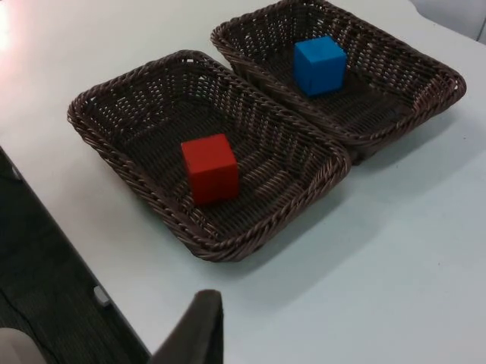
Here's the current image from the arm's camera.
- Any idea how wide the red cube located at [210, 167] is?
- About 5.1 centimetres
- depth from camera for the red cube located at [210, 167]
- About 45.9 centimetres
